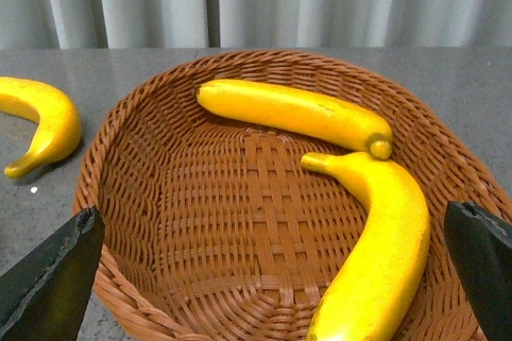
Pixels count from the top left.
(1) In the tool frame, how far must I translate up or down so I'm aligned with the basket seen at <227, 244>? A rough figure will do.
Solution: 6 inches down
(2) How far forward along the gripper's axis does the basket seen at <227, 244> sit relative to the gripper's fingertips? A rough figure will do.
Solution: 5 inches
